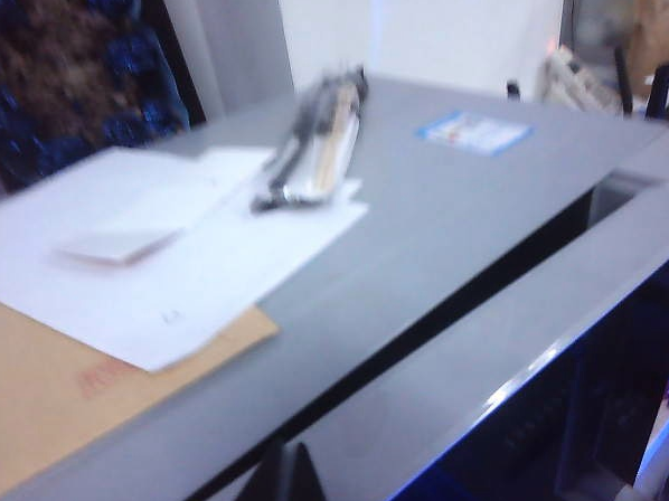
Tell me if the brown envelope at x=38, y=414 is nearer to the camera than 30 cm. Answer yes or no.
Yes.
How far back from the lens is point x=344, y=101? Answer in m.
Its depth is about 0.370 m.
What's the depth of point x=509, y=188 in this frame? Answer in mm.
269 mm, roughly.
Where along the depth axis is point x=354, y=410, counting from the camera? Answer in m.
0.133 m or so.
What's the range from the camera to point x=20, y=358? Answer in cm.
The depth is 19.9 cm.
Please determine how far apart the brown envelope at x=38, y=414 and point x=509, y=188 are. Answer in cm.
23.3 cm
